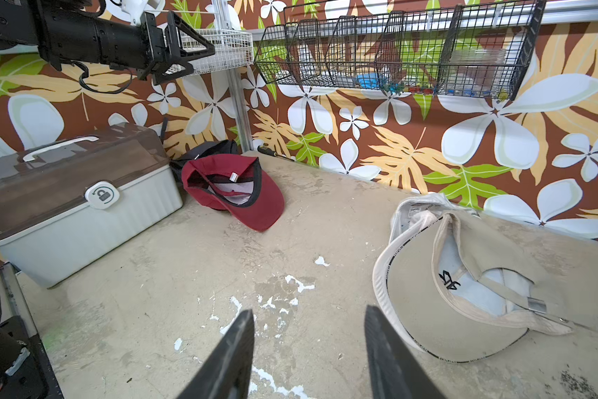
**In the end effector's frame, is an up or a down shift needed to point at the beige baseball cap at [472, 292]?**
Down.

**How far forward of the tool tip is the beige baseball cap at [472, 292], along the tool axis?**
~0.211 m.

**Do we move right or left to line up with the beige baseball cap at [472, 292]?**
Right.

